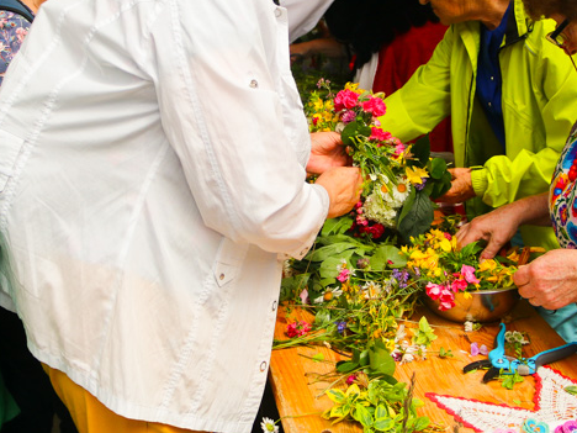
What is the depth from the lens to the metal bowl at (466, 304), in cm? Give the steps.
Edges: (427, 307), (520, 298)
Physical size parallel to the image plane: about 23.0 cm
Size in the image = sqrt((520 - 427)^2 + (307 - 298)^2) = 93 px
Focal length: about 820 px
Distance from the camera = focal length * physical size / size in the image = 820 * 23.0 / 93 = 202.8 cm
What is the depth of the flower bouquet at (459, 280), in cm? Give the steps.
Edges: (402, 251), (532, 251)
Physical size parallel to the image plane: about 33.3 cm
Size in the image = 532 - 402 = 130 px
Distance from the camera = focal length * physical size / size in the image = 820 * 33.3 / 130 = 210.0 cm
